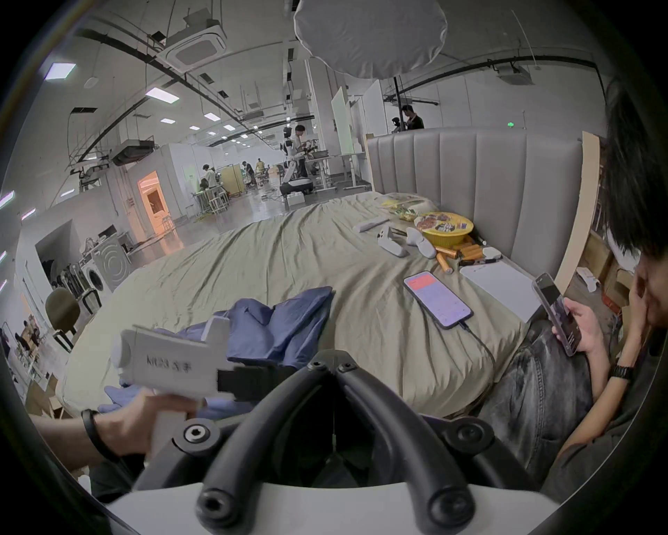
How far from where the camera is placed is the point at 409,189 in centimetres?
81.9

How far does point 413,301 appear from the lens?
0.387 metres

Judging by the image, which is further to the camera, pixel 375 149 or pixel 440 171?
pixel 375 149

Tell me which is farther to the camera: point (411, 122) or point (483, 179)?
point (411, 122)

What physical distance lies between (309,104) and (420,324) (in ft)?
26.531

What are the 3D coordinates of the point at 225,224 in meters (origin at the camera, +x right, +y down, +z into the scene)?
(-2.263, -0.890, 3.649)

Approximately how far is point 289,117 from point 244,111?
1814mm

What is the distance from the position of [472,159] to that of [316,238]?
1.967 feet

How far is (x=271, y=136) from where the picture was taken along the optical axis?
19.390 feet

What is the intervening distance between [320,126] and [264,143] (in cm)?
253.9

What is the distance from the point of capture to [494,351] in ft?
0.797

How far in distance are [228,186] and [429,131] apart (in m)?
7.231

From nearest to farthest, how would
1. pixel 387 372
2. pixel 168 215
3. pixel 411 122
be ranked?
pixel 387 372 < pixel 411 122 < pixel 168 215

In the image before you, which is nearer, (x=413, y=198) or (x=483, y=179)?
(x=483, y=179)

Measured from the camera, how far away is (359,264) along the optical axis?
537mm

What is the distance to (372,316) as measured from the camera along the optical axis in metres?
0.376

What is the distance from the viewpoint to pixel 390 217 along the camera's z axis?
773mm

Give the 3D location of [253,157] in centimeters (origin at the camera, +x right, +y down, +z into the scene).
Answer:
(-294.7, -399.9, 611.6)

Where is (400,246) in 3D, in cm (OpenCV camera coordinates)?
(18.8, -6.0, 53.6)

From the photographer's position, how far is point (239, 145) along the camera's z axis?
5.840 meters

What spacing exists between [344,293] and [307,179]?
13.063 ft

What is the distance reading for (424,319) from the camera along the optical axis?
0.341 metres

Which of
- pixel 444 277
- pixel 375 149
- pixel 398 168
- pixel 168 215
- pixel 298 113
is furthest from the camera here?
pixel 298 113
